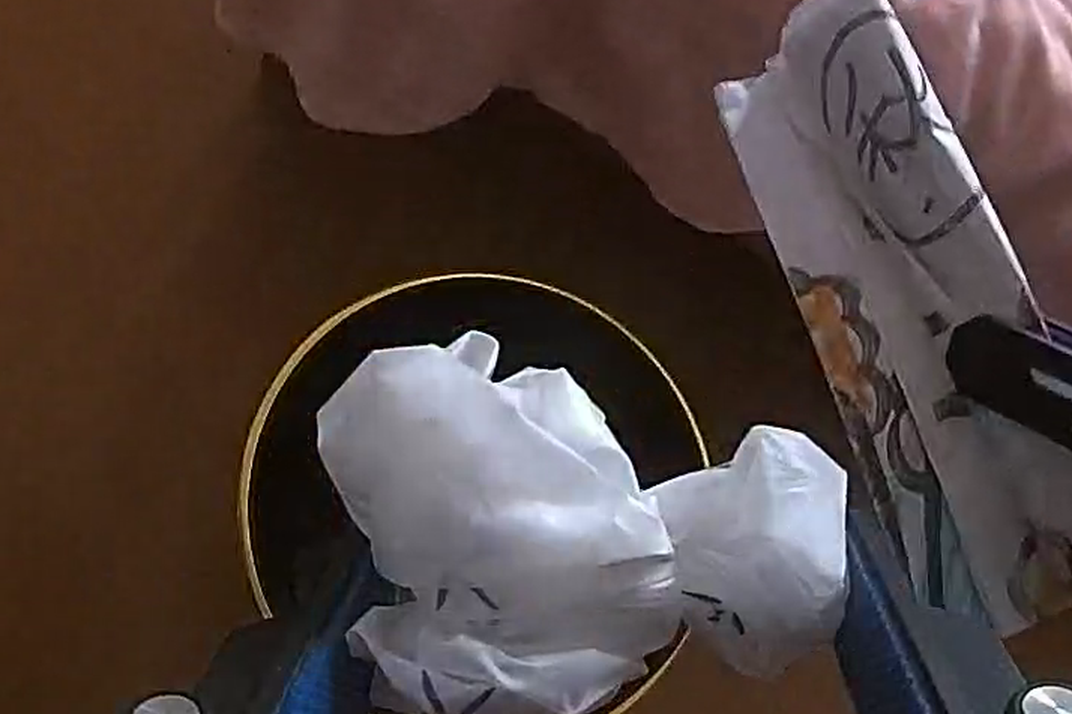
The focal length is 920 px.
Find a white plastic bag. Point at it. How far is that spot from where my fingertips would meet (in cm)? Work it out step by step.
Where the fingertips would meet: at (598, 547), depth ≈ 13.1 cm
White plastic bag: at (500, 500), depth ≈ 9.6 cm
Forward = object depth - fingertip depth = 9.6 - 13.1 = -3.5 cm
Right of the fingertips ≈ -1.0 cm
Down from the fingertips ≈ -1.4 cm
Straight-line distance = √(forward² + right² + down²) = √((-3.5)² + (-1.0)² + (-1.4)²) = 3.9 cm
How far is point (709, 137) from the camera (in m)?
0.444
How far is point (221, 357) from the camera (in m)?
0.624
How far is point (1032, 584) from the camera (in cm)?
20.1
